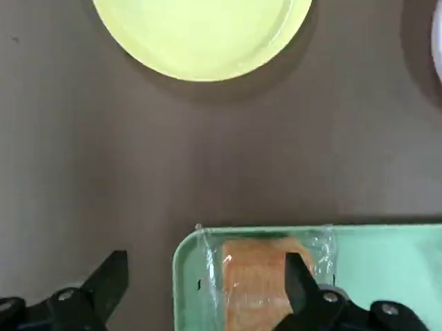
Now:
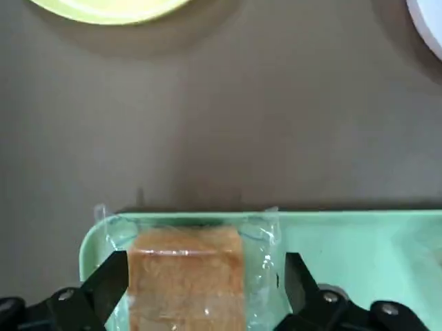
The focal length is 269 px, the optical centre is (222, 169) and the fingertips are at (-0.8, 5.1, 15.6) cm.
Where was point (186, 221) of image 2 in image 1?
[258, 234]
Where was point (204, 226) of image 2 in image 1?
[273, 237]
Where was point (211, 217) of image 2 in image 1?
[279, 230]
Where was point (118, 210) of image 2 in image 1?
[205, 225]
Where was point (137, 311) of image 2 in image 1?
[231, 303]
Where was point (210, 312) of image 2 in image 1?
[284, 304]
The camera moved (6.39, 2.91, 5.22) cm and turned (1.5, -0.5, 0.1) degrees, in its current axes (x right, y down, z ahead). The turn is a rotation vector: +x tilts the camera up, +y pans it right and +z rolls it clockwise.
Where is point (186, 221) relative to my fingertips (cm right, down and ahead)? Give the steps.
Match in image 1: (258, 234)
Lens distortion: small
Without the rotation = (258, 234) rotated by (-1.5, 0.5, -0.1) degrees = (261, 242)
Shift in x = 261 - 186 = 75 px
Pixels from centre = 261 - 222 = 39 px
Depth = (focal length · move right - pixels from centre · move ahead) / shift = (269 · 6.39 - 39 · 5.22) / 75 = (1718.91 - 203.58) / 75 = 1515.33 / 75 = 20.2 cm
Right of the camera = (x - centre x) · depth / focal length = (186 - 222) · 20.2 / 269 = -2.7 cm
Down from the camera = (y - centre y) · depth / focal length = (221 - 169) · 20.2 / 269 = 3.9 cm
Offset = (right, down, depth) - fingertips = (-2.7, 3.9, 20.2) - (-0.8, 5.1, 15.6) = (-1.9, -1.2, 4.6) cm
Would the fingertips close on that exact spot? no
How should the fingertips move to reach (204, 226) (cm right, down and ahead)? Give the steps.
Match in image 1: (273, 237)
Lens distortion: small
Without the rotation = (273, 237) rotated by (-1.5, 0.5, -0.1) degrees = (276, 245)
Shift in x = 276 - 204 = 72 px
Pixels from centre = 276 - 222 = 54 px
Depth = (focal length · move right - pixels from centre · move ahead) / shift = (269 · 6.39 - 54 · 5.22) / 72 = (1718.91 - 281.88) / 72 = 1437.03 / 72 = 20.0 cm
Right of the camera = (x - centre x) · depth / focal length = (204 - 222) · 20.0 / 269 = -1.3 cm
Down from the camera = (y - centre y) · depth / focal length = (226 - 169) · 20.0 / 269 = 4.2 cm
Offset = (right, down, depth) - fingertips = (-1.3, 4.2, 20.0) - (-0.8, 5.1, 15.6) = (-0.5, -0.9, 4.4) cm
Would the fingertips close on that exact spot? no
